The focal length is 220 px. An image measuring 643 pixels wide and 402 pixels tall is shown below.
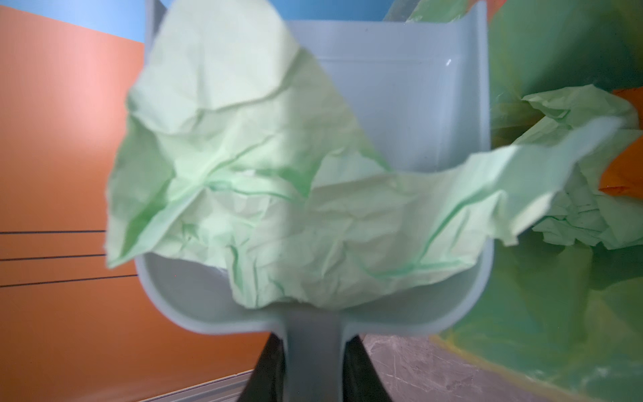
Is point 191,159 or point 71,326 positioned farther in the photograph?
point 71,326

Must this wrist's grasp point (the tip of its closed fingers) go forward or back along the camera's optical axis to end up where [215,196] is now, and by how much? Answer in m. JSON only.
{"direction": "back", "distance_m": 0.030}

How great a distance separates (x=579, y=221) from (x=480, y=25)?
21.6 cm

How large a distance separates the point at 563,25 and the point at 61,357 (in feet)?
2.30

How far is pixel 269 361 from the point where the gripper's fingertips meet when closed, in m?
0.03

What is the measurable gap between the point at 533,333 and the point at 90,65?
37.8 centimetres

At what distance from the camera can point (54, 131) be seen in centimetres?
22.2

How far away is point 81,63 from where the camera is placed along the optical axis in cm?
20.7

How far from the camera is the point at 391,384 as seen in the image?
50.8 cm

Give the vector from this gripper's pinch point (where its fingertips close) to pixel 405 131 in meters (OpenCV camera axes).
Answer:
(0.042, -0.078, 0.007)

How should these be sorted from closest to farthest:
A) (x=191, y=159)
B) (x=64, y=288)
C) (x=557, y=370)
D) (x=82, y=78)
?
(x=191, y=159) < (x=557, y=370) < (x=82, y=78) < (x=64, y=288)

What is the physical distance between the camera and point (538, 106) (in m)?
0.22

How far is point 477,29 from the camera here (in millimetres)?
92

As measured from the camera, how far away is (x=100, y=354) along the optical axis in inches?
14.47

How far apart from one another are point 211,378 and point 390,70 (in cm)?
64.9

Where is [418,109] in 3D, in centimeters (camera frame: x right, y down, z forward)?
(4.7, -3.7, 10.1)

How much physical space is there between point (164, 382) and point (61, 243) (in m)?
0.35

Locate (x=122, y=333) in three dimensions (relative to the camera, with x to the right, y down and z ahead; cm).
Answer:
(-30.8, 20.6, 36.2)

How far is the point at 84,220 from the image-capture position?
26.7 cm

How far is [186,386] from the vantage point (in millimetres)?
484

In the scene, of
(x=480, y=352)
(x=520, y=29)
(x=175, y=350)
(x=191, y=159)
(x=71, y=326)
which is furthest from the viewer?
(x=175, y=350)

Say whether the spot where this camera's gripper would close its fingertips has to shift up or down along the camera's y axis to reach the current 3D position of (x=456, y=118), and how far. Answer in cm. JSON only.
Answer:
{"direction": "up", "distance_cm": 8.2}

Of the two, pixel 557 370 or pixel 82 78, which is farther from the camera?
pixel 82 78

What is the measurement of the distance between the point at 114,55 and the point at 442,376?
627 millimetres

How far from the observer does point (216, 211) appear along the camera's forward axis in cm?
6.7

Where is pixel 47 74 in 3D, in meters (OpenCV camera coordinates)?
(-0.241, -0.103, 0.203)
